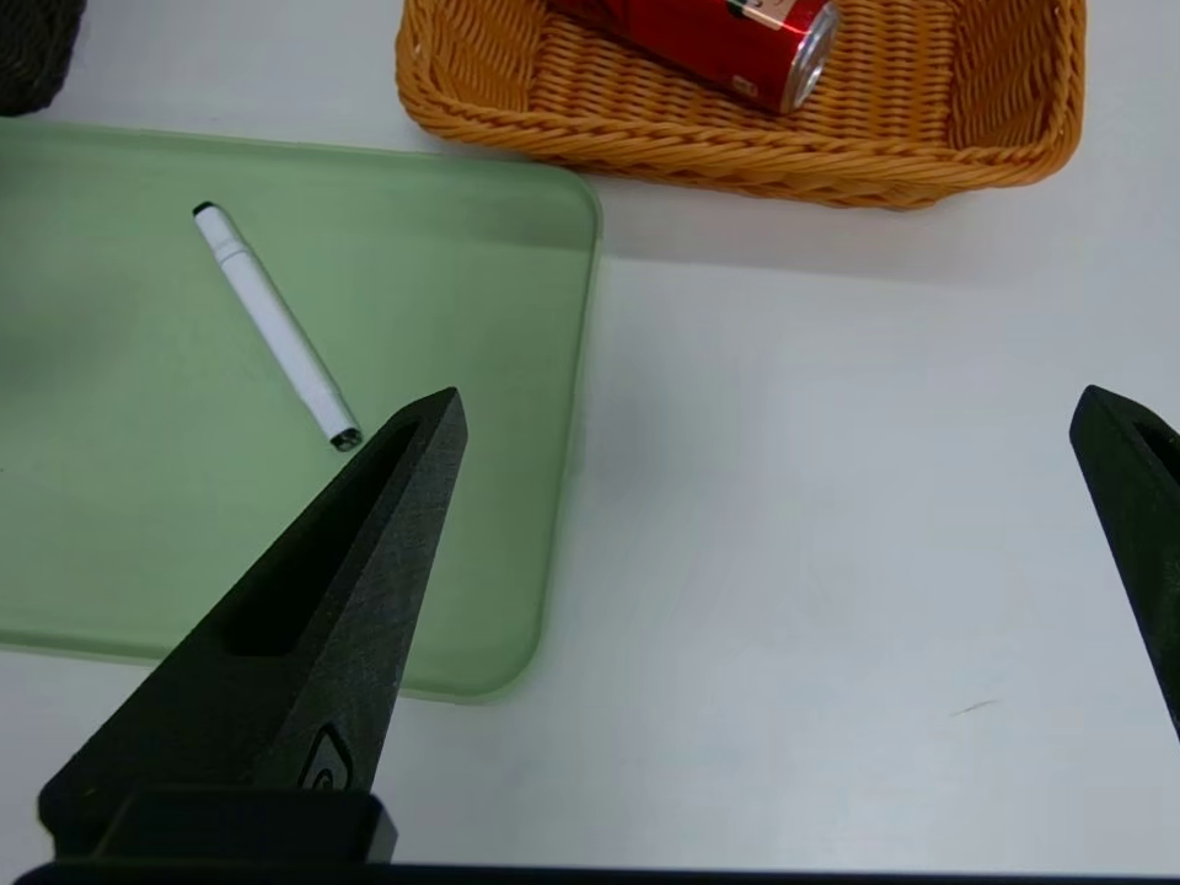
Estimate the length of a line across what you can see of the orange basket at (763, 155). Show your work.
Physical size ≈ 28.9 cm
Edge pixels: (403, 103), (1082, 103)
Size in pixels = 1082 − 403 = 679 px
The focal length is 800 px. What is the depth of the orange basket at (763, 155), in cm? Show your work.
Distance from the camera = focal length × physical size / size in pixels = 800 × 28.9 / 679 = 34.1 cm
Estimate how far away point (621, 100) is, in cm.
42.8
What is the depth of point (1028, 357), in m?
0.402
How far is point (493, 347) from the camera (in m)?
0.402
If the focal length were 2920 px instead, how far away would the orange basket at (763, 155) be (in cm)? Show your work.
Distance from the camera = focal length × physical size / size in pixels = 2920 × 28.9 / 679 = 124.3 cm
